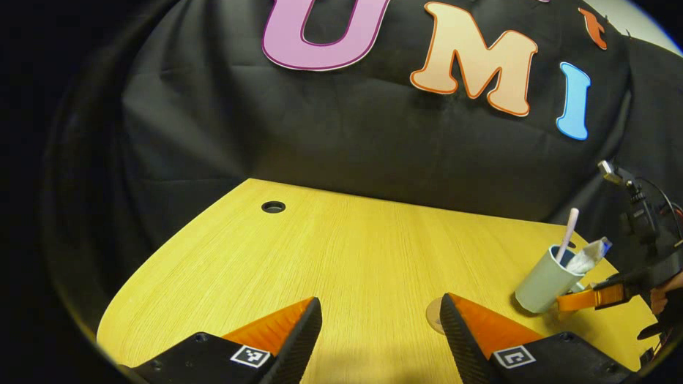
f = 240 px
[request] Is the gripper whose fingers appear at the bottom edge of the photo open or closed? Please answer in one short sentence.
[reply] The gripper is open.
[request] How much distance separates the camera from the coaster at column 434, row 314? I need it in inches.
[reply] 10.0 in
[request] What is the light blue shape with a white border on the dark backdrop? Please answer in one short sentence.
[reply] It is a decorative letter I.
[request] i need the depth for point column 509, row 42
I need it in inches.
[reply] 14.5 in
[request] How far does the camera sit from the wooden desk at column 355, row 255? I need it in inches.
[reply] 14.7 in
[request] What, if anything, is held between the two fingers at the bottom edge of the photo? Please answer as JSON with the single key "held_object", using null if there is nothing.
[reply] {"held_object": null}
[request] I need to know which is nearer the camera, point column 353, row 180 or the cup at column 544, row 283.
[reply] the cup at column 544, row 283
